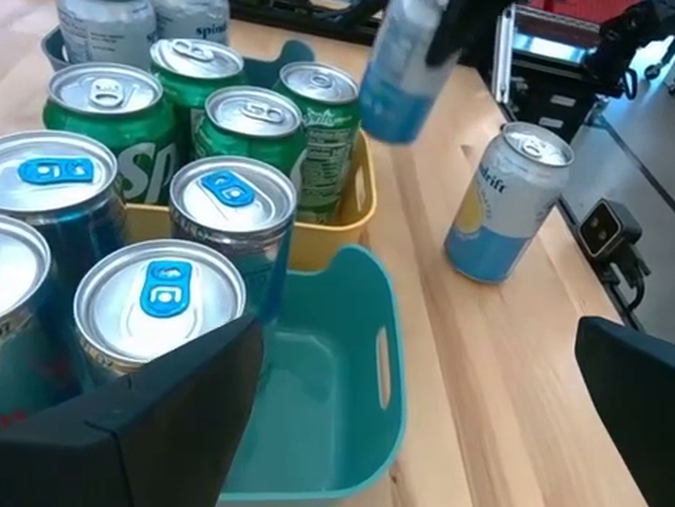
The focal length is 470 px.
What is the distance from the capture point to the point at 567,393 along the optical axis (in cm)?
32.9

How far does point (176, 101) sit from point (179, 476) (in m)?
0.28

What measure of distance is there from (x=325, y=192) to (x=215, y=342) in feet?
0.91

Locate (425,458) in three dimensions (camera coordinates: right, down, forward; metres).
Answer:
(0.054, 0.126, 0.281)

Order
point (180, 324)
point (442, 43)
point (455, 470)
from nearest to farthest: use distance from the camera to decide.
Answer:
point (180, 324)
point (455, 470)
point (442, 43)

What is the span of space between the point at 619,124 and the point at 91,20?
12.001 ft

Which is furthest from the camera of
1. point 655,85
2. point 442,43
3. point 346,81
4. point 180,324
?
point 655,85

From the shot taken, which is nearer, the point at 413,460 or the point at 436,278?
the point at 413,460

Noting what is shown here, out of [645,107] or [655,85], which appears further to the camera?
[655,85]

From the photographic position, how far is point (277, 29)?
0.70m

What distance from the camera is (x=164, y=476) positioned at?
70 millimetres

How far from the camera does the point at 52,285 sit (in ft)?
0.55

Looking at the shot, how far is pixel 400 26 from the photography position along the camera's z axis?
1.028 feet

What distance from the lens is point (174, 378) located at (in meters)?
0.07

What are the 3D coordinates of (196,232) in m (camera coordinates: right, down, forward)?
(-0.056, -0.008, 0.195)

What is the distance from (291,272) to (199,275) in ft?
0.43

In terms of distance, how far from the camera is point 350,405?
0.946 feet

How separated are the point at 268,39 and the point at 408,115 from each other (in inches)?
16.23

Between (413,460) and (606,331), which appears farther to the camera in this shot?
(413,460)

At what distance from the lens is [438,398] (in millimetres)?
312

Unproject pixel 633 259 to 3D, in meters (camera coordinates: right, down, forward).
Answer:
(0.282, 0.006, 0.414)

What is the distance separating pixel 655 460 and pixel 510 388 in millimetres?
266

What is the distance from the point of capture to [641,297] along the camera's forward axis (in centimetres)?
40.9
